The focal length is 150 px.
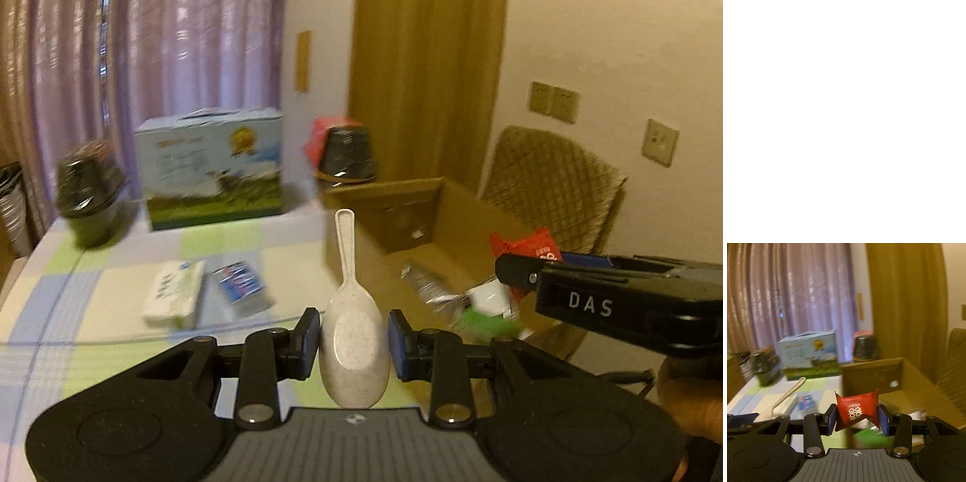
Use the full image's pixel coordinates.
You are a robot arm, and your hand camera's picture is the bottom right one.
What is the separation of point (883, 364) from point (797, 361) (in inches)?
15.45

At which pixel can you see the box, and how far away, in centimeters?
[913,381], 39.9 centimeters

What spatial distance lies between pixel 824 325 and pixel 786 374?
95.8 centimetres

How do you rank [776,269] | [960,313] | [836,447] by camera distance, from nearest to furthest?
[836,447] → [960,313] → [776,269]

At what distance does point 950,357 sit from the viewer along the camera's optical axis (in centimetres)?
69.4

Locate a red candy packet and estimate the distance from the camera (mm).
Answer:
(856, 411), 126 mm

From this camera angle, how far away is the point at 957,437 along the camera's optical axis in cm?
5.3

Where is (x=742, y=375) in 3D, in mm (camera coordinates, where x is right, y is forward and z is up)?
(-1141, 1340, -121)

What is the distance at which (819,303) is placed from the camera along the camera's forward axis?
145.7cm

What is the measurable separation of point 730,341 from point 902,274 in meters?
2.10

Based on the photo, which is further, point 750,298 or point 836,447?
point 750,298

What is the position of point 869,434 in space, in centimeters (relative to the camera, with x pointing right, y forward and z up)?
(3.6, 21.8, -11.6)

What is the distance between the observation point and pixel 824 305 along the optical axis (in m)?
1.46

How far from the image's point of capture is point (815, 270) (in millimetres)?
1339

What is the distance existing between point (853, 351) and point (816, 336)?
0.554ft

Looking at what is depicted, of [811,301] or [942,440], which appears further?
[811,301]

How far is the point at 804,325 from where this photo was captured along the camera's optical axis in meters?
1.55

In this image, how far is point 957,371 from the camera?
0.63 m

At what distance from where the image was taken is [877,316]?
753 millimetres
